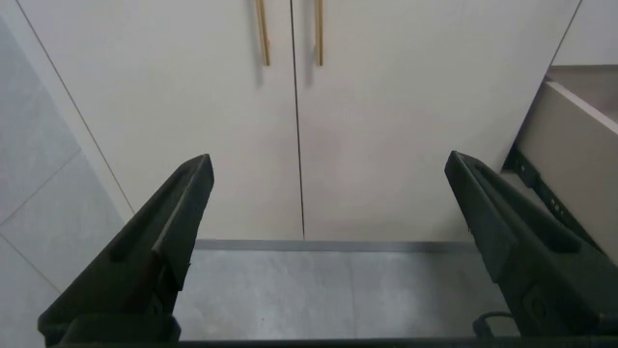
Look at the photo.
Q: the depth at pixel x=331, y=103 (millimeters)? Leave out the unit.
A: 554
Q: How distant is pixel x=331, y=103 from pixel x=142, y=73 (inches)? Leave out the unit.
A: 12.7
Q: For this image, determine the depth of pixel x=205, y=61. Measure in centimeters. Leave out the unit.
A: 50.8
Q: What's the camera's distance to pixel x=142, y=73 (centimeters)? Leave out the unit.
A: 52.5
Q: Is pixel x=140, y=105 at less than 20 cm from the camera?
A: No.
